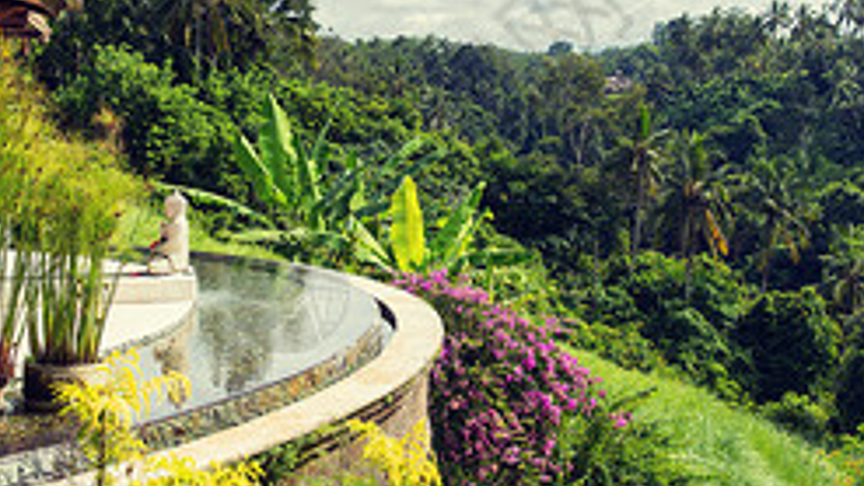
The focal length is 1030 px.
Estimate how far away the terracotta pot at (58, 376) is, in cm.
434.0
